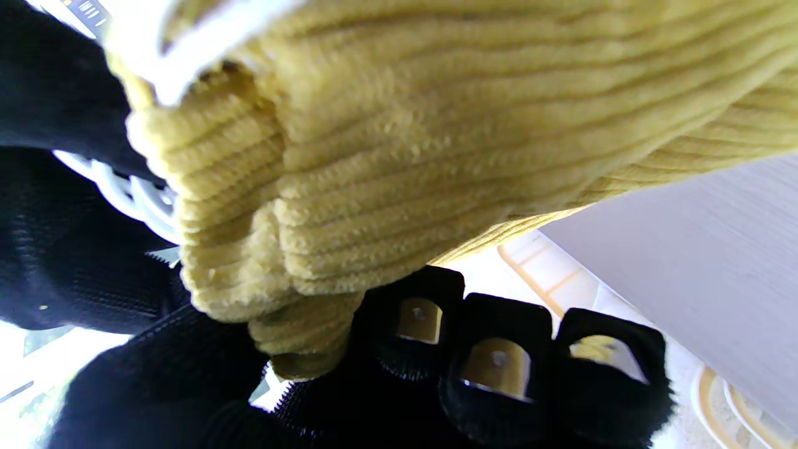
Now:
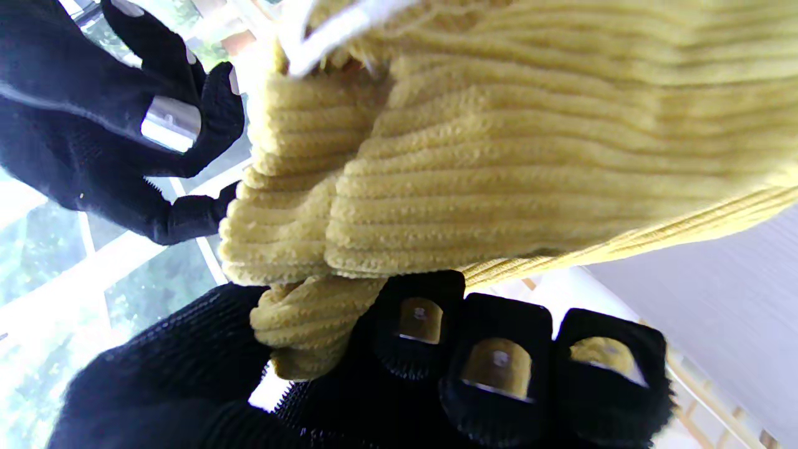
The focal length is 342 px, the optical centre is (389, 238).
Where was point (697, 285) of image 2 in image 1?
[782, 336]
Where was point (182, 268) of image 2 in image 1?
hidden
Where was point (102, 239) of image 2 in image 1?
hidden
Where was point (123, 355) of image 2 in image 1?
on the gripper
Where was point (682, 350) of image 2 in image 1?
[763, 407]
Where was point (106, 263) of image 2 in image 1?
hidden
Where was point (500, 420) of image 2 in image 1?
on the gripper
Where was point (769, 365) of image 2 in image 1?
out of view
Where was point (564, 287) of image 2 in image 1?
hidden
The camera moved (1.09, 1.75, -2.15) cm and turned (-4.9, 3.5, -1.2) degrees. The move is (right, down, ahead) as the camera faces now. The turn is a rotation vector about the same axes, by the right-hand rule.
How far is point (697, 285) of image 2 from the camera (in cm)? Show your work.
In image 1: (782, 336)
Lens distortion: too large to triangulate
Depth ≈ 31.1 cm
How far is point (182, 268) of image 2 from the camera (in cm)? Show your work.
In image 1: hidden, so can't triangulate
Depth ≈ 46.8 cm
